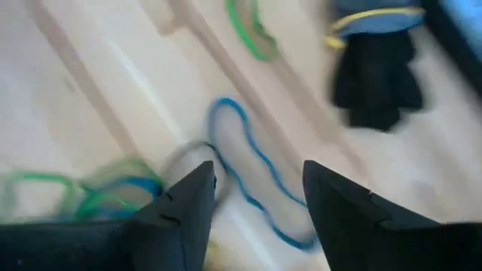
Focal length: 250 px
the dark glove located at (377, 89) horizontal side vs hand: right
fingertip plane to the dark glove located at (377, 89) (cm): 12
